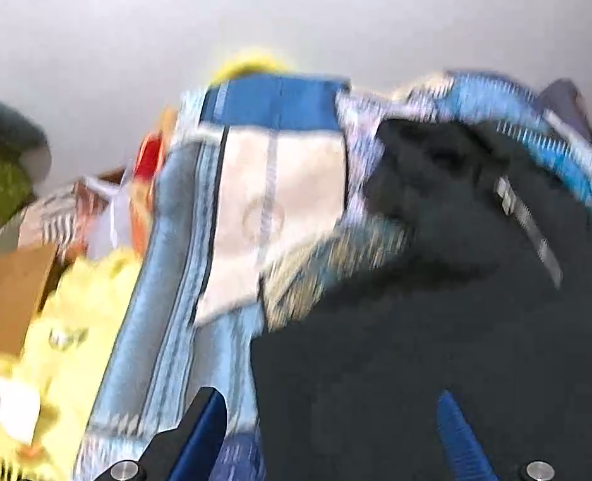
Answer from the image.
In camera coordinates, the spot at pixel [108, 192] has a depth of 77.7 centimetres.
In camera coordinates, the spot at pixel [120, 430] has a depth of 28.6 centimetres.
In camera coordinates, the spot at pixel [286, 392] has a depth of 25.1 centimetres.
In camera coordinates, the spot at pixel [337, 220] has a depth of 48.6 centimetres.
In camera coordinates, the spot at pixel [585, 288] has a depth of 23.6 centimetres.
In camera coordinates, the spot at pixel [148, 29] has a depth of 108.9 centimetres.
